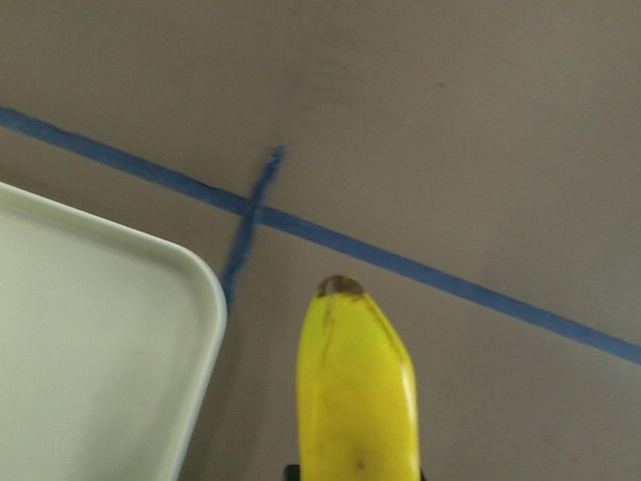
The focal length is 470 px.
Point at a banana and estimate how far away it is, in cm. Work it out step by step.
Location: (355, 373)
Opposite edges: (297, 381), (414, 376)
Apparent span = √((414 − 297)² + (381 − 376)²) = 117 px
Real span ≈ 3.6 cm
Depth = focal length × real span ÷ apparent span = 470 × 3.6 ÷ 117 = 14.5 cm
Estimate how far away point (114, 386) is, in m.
0.222
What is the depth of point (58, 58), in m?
0.241
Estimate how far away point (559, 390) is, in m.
0.259
